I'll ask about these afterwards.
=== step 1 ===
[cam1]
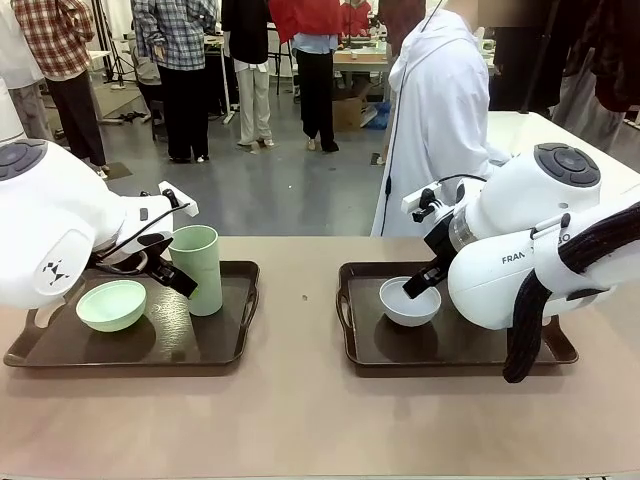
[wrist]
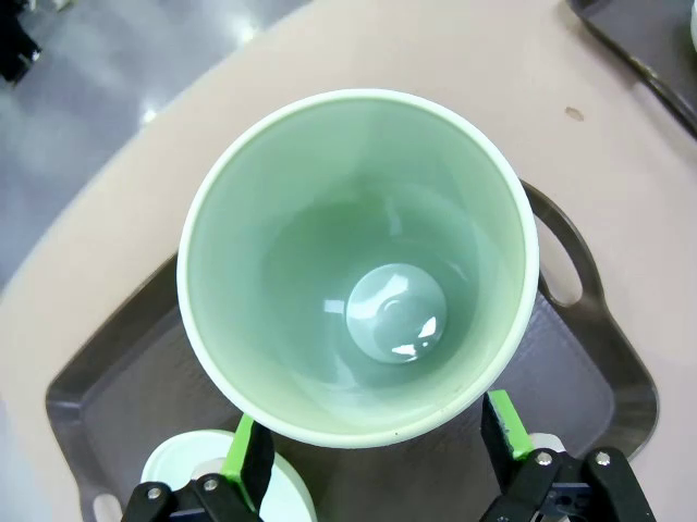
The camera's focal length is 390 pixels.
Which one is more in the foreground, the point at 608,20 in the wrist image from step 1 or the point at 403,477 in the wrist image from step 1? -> point at 403,477 in the wrist image from step 1
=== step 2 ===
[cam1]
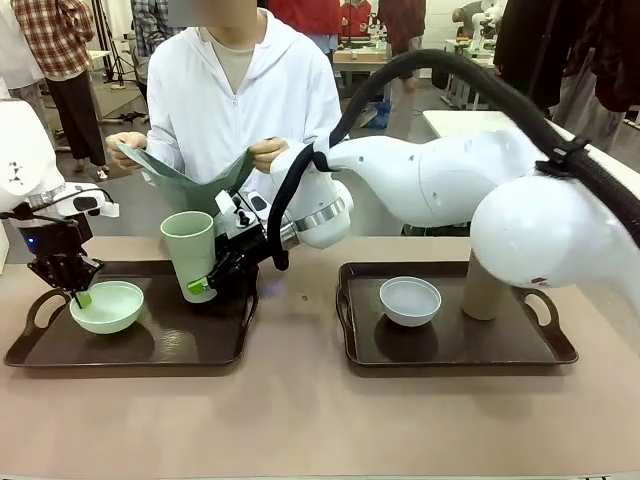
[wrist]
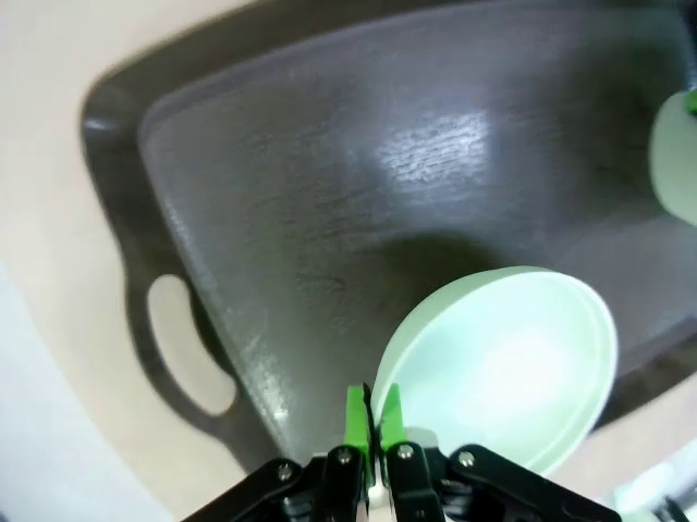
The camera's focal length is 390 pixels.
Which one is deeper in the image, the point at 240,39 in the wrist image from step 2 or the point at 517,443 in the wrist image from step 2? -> point at 517,443 in the wrist image from step 2
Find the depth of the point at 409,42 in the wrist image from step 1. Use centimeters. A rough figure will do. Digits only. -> 30
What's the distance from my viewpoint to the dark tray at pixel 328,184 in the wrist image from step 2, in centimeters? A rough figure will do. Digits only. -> 18
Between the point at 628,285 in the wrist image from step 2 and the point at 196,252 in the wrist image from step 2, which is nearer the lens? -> point at 196,252 in the wrist image from step 2
